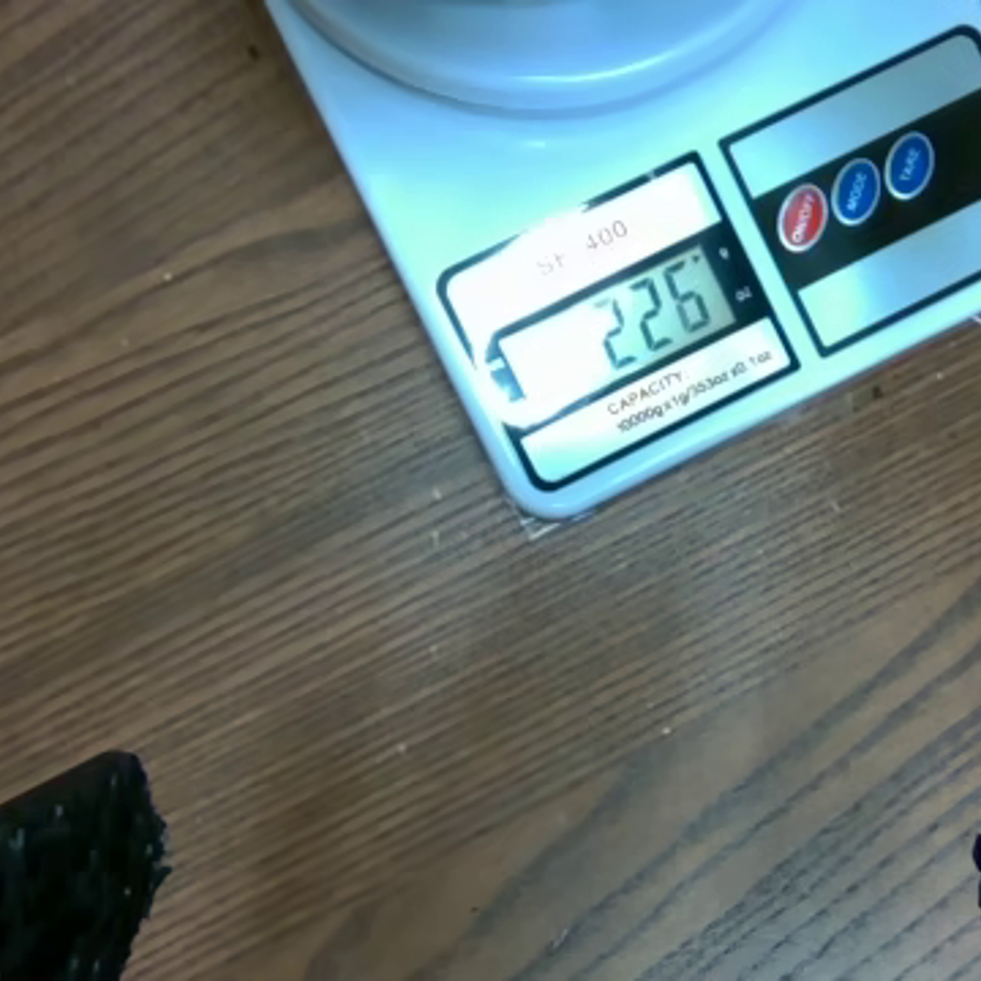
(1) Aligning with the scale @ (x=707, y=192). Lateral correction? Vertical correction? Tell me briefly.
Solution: Just 2.7 centimeters to the right and 4.5 centimeters up.
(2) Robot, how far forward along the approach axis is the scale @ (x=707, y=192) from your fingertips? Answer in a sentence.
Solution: That'd be 14.4 centimeters.
